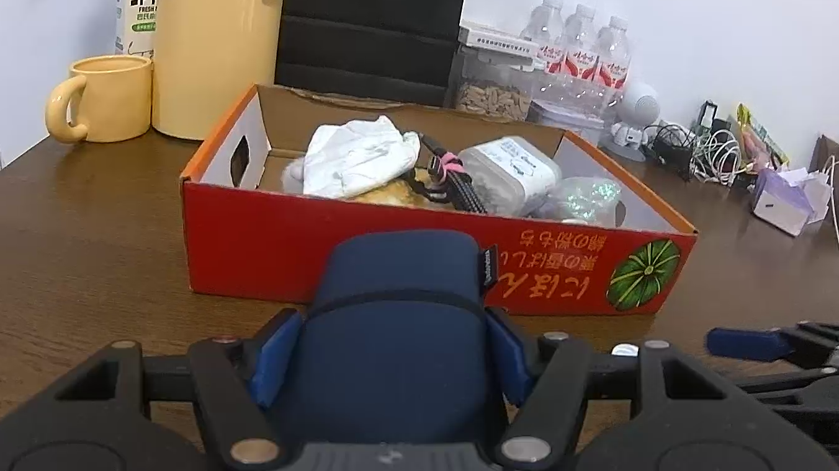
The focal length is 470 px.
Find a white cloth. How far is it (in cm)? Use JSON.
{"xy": [351, 158], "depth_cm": 28.6}
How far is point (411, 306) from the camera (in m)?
0.125
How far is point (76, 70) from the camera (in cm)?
37.4
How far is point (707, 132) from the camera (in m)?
0.729
